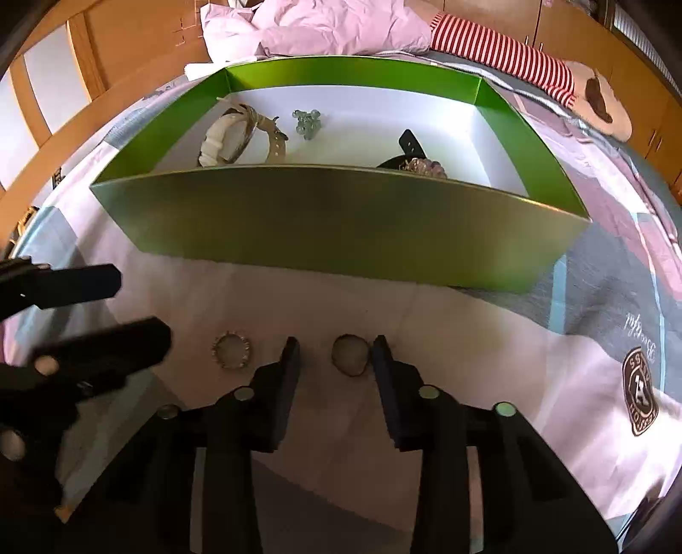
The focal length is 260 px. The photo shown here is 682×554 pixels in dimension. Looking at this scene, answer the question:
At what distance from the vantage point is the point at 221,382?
0.383 feet

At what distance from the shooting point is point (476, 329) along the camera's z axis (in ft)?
0.419

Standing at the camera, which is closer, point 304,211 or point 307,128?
point 304,211

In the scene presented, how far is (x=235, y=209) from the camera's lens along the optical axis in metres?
0.108

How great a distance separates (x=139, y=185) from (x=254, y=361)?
0.354ft

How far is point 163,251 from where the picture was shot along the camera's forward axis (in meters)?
0.153

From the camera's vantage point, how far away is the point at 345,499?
88 mm

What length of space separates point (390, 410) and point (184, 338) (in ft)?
0.380

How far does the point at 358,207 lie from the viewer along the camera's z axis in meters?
0.097

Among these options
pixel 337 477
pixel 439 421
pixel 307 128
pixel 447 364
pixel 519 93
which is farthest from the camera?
pixel 519 93

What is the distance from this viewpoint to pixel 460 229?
0.316 feet

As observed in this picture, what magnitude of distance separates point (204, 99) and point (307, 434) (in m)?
0.283

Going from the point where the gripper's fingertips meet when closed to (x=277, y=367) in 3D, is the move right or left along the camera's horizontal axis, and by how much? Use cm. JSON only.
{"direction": "left", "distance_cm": 2.4}

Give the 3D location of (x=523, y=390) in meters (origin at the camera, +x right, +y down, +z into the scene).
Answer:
(0.101, 0.061, 0.107)

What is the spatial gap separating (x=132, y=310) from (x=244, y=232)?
0.336ft

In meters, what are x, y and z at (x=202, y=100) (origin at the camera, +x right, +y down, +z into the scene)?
(-0.129, -0.170, 0.185)

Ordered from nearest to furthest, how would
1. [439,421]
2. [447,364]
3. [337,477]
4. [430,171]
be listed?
[439,421] → [337,477] → [447,364] → [430,171]

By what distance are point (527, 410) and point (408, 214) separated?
12.2cm

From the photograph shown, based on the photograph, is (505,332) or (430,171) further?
(430,171)

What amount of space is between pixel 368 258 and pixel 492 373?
0.090 meters

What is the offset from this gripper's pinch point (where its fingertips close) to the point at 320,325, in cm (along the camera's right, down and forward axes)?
(-1.0, -1.2, 0.3)

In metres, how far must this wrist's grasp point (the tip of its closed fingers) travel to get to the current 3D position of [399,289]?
0.046

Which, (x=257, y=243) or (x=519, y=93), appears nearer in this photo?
(x=257, y=243)

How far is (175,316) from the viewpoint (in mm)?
135

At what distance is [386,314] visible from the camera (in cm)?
13.4

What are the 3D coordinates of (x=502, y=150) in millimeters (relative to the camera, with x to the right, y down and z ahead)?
(133, -103, 162)

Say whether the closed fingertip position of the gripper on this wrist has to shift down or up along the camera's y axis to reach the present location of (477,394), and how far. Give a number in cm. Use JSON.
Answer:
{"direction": "down", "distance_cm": 2.2}
